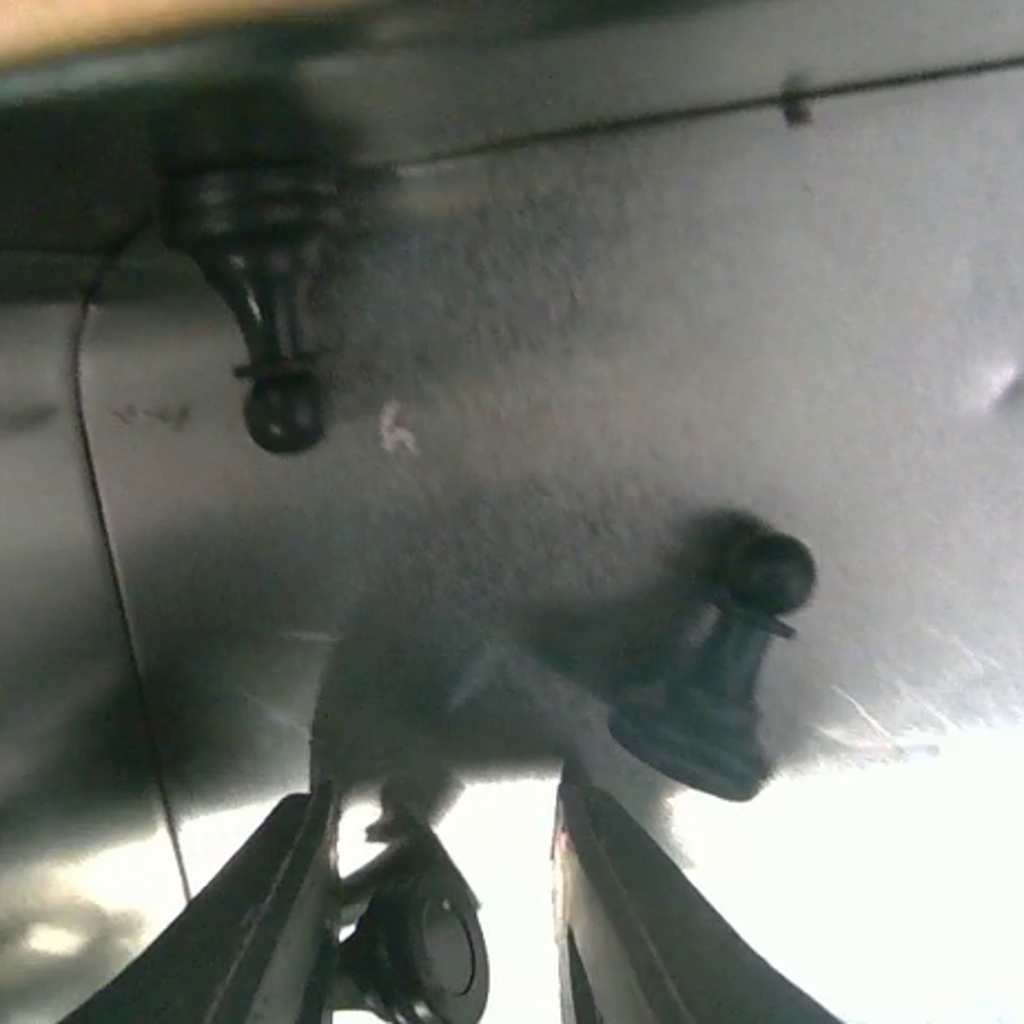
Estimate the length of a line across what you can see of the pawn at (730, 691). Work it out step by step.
Real size ~ 2.4 cm
Endpoints: (670, 776), (814, 574)
Apparent size = sqrt((814 - 670)**2 + (776 - 574)**2) = 248 px
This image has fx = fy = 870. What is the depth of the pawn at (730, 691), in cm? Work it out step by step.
Distance from the camera = focal length * real size / apparent size = 870 * 2.4 / 248 = 8.4 cm
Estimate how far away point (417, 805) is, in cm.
9.9
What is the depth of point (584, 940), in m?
0.08
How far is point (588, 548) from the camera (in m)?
0.09
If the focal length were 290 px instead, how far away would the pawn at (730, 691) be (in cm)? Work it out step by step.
Distance from the camera = focal length * real size / apparent size = 290 * 2.4 / 248 = 2.8 cm
